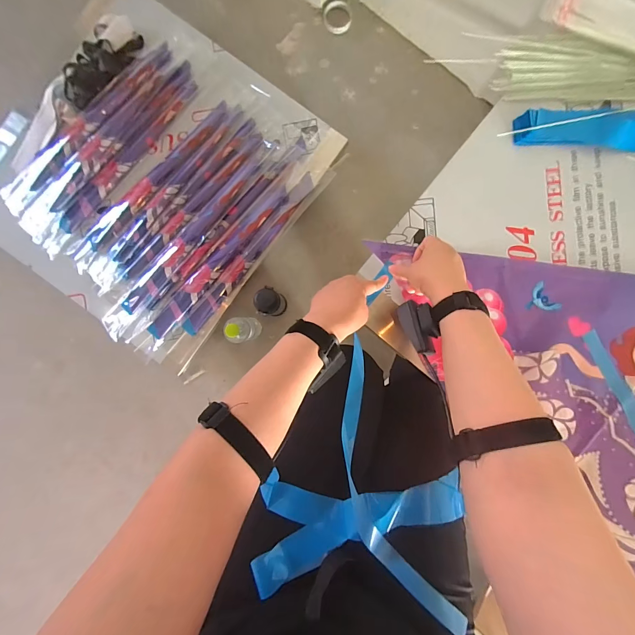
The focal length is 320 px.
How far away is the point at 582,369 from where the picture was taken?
1.665ft

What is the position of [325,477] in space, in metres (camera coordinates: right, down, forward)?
(0.011, 0.216, 0.434)

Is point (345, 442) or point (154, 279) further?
point (154, 279)

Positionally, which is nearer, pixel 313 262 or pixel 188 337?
pixel 188 337

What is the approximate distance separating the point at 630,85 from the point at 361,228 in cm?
57.4

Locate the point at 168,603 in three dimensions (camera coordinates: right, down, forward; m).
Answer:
(-0.090, 0.174, 0.196)

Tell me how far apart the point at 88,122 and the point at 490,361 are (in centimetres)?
107.2

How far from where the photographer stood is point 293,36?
37.60 inches

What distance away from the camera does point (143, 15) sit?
84.2cm

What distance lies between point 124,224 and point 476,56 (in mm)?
1032

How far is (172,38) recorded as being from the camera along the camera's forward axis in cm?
83.7

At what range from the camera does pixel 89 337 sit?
98.2 centimetres

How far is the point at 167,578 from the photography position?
7.91 inches

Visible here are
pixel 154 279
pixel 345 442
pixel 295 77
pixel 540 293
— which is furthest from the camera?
pixel 295 77

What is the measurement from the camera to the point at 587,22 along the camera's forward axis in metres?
0.500

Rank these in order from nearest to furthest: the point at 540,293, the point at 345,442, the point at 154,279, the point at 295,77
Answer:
the point at 345,442
the point at 540,293
the point at 154,279
the point at 295,77

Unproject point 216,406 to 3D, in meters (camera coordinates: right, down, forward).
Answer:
(-0.099, 0.087, 0.316)

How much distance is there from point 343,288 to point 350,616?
0.378 meters

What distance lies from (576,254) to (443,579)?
0.512m

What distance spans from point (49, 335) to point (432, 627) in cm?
115.6

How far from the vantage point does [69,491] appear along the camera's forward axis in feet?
3.172

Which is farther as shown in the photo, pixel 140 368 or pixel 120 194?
pixel 140 368

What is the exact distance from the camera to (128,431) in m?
0.956
